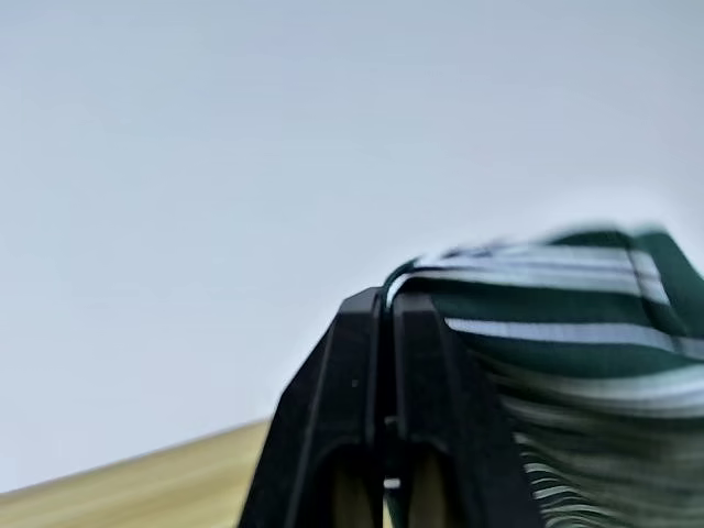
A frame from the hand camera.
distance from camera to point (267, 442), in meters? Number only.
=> 0.058
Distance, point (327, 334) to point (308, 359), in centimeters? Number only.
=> 0.7
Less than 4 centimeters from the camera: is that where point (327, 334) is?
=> No
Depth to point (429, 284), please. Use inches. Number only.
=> 3.2
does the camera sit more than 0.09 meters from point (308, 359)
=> No
